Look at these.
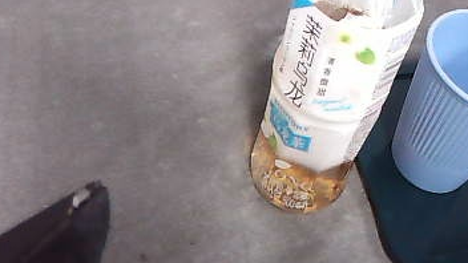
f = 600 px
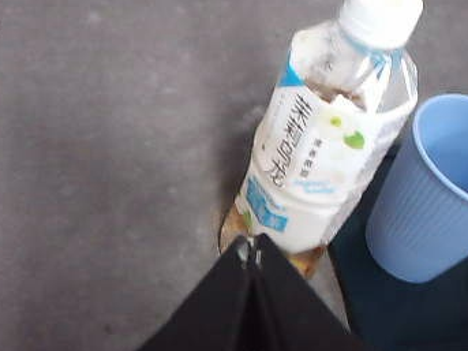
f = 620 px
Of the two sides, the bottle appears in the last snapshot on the right.
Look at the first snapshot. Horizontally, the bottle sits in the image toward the right.
